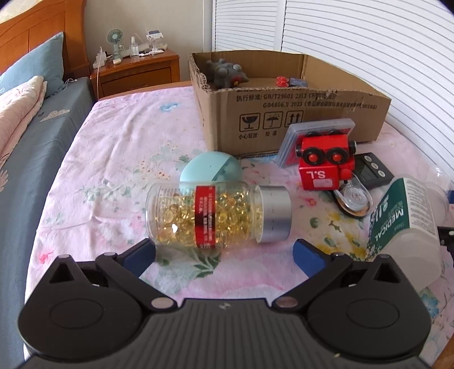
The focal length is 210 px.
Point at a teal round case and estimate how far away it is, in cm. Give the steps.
Location: (211, 170)
Edge pixels: (185, 167), (241, 167)
Size in pixels = 241 − 185 = 56 px
Real size ≈ 5.0 cm
Distance from the camera = focal length × real size ÷ size in pixels = 210 × 5.0 ÷ 56 = 18.8 cm
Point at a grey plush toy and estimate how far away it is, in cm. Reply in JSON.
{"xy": [225, 72], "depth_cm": 30.2}
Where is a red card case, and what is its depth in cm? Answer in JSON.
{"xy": [302, 129], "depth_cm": 17.2}
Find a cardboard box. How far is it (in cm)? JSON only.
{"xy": [283, 119], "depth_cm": 19.7}
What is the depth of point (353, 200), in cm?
17.1
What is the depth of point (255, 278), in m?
0.135
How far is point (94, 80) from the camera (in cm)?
79.7
